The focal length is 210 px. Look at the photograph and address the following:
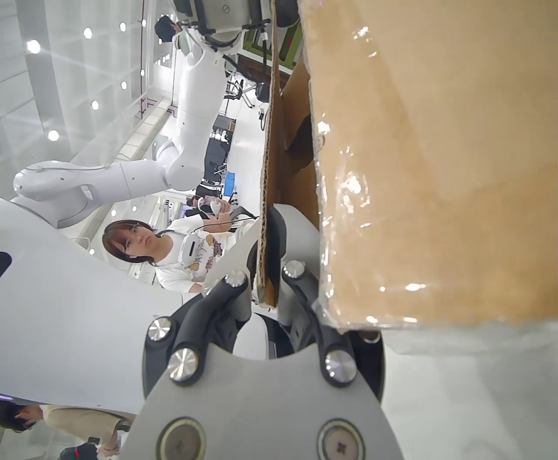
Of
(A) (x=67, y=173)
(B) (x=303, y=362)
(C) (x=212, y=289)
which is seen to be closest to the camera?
(B) (x=303, y=362)

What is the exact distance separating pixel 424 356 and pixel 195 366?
277 millimetres

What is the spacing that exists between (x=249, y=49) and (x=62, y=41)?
464.7 centimetres

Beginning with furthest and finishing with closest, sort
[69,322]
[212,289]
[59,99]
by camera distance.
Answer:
[59,99]
[69,322]
[212,289]

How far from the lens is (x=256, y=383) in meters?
0.054

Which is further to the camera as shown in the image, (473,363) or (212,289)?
(473,363)

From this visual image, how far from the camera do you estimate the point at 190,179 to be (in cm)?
52.8

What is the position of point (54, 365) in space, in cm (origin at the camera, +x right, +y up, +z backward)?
(-29.1, -19.4, -24.8)

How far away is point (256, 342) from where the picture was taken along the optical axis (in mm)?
410

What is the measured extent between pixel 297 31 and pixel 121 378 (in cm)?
186.8

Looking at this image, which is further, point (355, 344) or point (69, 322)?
point (69, 322)

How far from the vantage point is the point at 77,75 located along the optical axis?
3.943 m

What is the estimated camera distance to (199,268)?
1.065 metres

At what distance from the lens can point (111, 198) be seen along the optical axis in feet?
1.574

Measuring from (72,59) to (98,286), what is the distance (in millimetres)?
6004

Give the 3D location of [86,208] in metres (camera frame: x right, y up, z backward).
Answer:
(-0.427, 0.031, -0.463)

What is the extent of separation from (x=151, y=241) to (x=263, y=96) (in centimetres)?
268.1

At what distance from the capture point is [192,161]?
0.501 m

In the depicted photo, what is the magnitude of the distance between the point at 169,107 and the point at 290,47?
19.869ft

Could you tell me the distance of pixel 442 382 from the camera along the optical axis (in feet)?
0.642

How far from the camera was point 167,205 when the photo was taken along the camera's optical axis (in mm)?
5532

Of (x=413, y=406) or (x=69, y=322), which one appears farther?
(x=69, y=322)

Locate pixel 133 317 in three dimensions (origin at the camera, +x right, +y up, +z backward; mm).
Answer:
(-227, -158, -331)
